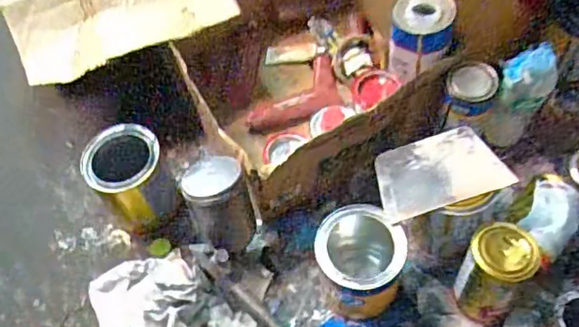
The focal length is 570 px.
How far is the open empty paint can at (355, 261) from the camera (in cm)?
70.7
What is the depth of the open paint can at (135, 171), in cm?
81.7
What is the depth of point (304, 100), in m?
0.92
